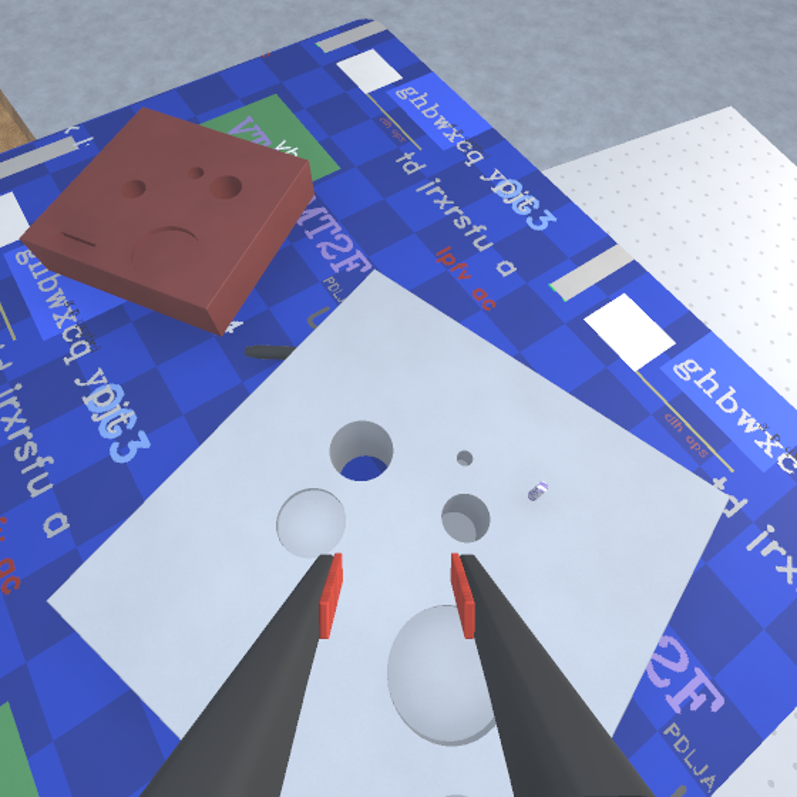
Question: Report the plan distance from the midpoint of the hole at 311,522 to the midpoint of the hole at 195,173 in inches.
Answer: 9.7

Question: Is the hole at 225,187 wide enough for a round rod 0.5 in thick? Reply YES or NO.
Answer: YES

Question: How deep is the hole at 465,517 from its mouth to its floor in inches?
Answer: 1.5

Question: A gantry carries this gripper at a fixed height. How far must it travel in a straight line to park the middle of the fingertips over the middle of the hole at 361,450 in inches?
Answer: 2.3

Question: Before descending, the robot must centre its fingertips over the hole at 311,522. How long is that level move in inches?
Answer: 1.7

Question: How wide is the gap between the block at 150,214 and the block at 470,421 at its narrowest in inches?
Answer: 2.7

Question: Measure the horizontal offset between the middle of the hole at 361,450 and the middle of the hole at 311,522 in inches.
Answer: 1.5

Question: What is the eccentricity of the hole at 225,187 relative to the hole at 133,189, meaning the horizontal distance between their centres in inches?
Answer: 2.3

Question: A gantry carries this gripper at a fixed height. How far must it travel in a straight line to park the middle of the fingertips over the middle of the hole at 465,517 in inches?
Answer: 1.6

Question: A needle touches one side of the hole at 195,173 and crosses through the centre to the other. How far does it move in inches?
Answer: 0.4

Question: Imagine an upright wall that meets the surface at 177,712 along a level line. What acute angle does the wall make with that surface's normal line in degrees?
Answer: 0

